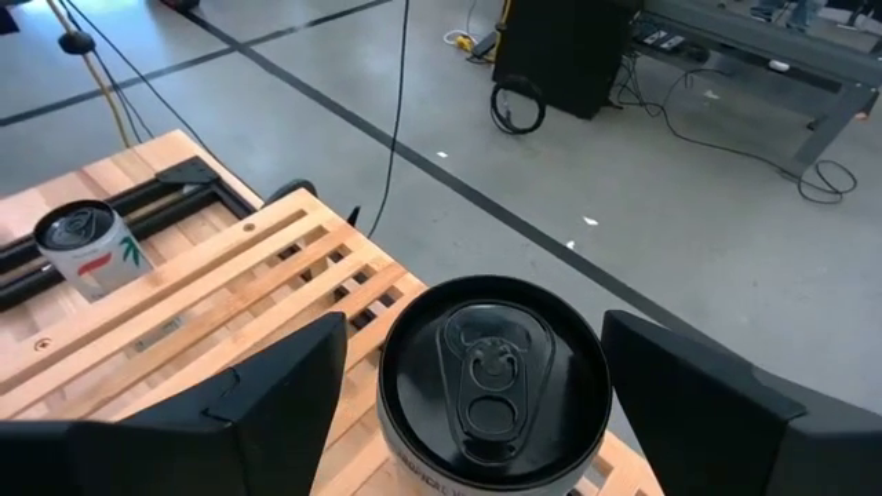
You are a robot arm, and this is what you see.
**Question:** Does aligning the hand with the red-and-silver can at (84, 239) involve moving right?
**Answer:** No.

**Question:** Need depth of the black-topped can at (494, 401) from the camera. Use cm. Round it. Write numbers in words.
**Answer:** Ten centimetres.

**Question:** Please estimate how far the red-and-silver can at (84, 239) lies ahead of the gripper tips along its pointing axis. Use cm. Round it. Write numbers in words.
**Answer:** Twenty-two centimetres.

